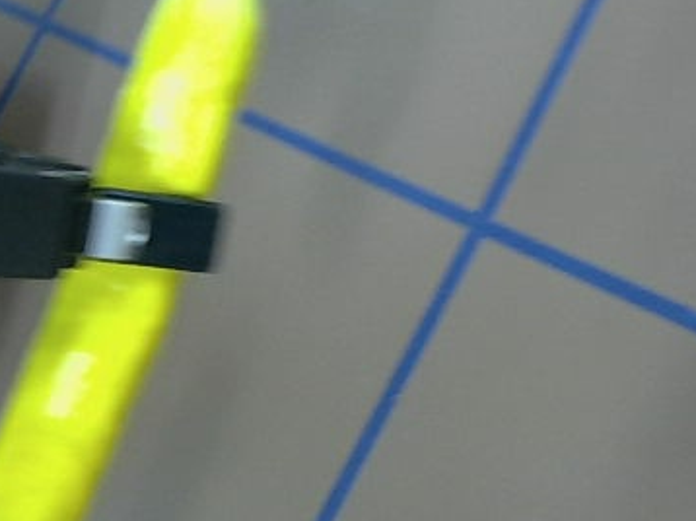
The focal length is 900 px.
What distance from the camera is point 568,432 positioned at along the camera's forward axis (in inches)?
17.26

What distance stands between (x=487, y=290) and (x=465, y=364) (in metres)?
0.04

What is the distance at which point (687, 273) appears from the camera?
0.43 meters

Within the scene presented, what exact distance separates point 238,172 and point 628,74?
24.6 cm

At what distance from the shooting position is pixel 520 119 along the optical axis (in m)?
0.49

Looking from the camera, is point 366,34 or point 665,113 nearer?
point 665,113

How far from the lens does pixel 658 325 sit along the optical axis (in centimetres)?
42.9

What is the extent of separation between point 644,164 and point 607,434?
0.14 metres

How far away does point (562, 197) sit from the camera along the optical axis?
46.6cm

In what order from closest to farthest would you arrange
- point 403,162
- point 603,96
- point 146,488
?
point 603,96 → point 403,162 → point 146,488

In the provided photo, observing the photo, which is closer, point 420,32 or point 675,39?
point 675,39

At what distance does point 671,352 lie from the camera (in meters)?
0.42

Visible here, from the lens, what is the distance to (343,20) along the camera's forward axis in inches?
21.99

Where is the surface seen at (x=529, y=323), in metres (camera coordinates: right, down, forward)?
(0.094, 0.033, 0.459)

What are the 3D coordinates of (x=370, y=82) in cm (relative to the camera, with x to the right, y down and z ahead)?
(1.4, -10.7, 53.9)

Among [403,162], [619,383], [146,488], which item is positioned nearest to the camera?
[619,383]

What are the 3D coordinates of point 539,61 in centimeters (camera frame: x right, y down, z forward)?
(10.6, -11.0, 49.0)

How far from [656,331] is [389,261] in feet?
0.49

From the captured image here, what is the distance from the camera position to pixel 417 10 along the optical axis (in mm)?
534

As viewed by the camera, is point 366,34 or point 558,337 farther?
point 366,34

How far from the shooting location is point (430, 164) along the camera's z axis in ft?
1.66

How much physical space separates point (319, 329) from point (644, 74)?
0.23 m

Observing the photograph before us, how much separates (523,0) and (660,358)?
0.21m
